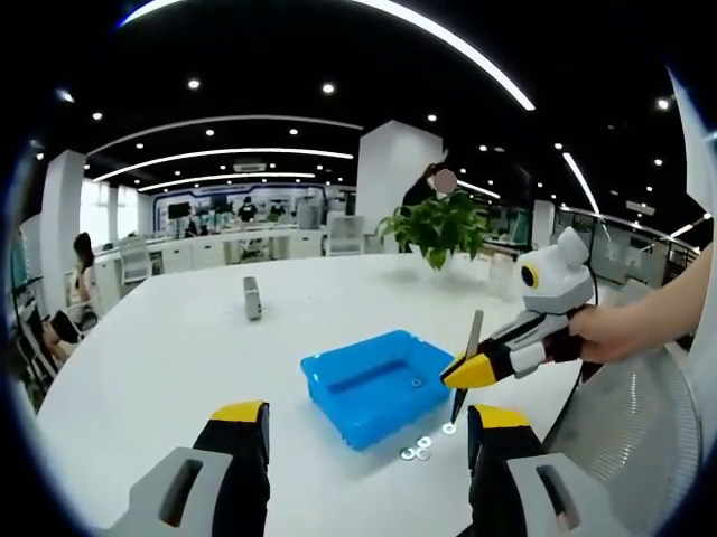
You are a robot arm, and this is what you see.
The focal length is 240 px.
How far into the scene is the point at 392,219, counting from the camera?
Measured from the camera, the point at 392,219 is 0.83 m away.

Can you tell how far the washers near 424,453 is from the camera?
From the viewpoint of this photo, the washers near 424,453 is 0.20 m away.

the point at 429,153 vs the point at 333,206, which is further away
Ranking the point at 429,153 and the point at 333,206 by depth, the farther comes out as the point at 333,206.

depth of the point at 283,200
From where the picture was taken, the point at 283,200 is about 4.82 m away.

